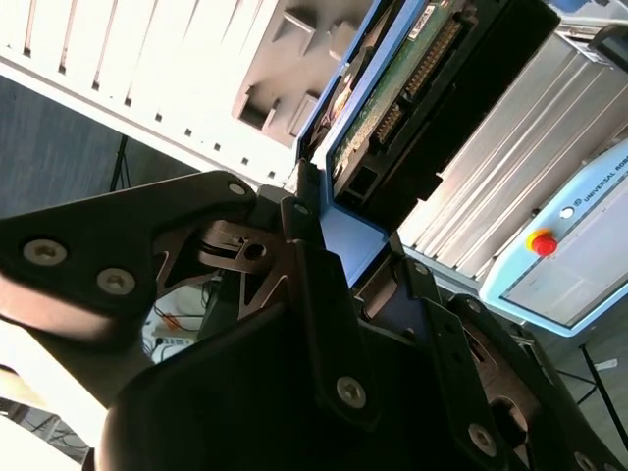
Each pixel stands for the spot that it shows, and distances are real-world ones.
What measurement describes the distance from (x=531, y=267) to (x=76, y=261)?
610 millimetres

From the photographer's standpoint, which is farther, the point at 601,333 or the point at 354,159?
the point at 601,333

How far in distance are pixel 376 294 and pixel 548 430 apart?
5.8 centimetres

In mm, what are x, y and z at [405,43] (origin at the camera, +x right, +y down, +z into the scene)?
(31, -64, 130)

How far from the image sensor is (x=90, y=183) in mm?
1421

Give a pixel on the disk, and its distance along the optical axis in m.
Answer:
[392, 88], 0.121 m

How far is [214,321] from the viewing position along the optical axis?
1315 millimetres

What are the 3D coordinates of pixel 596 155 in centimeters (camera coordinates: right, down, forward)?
(36.9, -10.1, 50.1)

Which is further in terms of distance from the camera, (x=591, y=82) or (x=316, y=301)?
(x=591, y=82)

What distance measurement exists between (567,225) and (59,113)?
57.72 inches

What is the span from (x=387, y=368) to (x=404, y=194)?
6.1cm

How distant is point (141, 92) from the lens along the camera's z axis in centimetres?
47.3

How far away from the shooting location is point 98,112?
486 mm

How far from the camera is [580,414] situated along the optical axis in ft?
0.32

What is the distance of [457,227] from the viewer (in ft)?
1.86

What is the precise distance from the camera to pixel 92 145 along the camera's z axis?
1342mm

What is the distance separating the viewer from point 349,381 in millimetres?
68

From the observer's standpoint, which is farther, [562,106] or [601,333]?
[601,333]

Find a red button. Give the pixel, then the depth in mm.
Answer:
(545, 245), 510 mm
